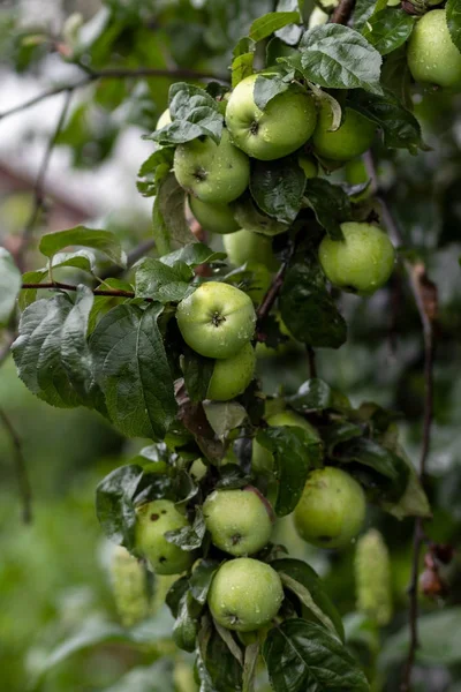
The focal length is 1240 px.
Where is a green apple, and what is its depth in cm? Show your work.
Pixel: (270, 121)
Endpoints: (226, 119), (315, 122)
Span in the image = √((315 − 226)² + (122 − 119)²) = 89 px
True span ≈ 6.0 cm
Distance from the camera = focal length × true span / span in the image = 1240 × 6.0 / 89 = 83.6 cm
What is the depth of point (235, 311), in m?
0.821
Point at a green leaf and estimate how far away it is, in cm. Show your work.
Pixel: (134, 370)
Endpoints: (121, 306), (148, 436)
Span in the image = √((148 − 121)² + (436 − 306)²) = 133 px
True span ≈ 8.6 cm
Distance from the camera = focal length × true span / span in the image = 1240 × 8.6 / 133 = 80.2 cm
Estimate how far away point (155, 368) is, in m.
0.796
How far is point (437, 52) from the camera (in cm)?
85.6
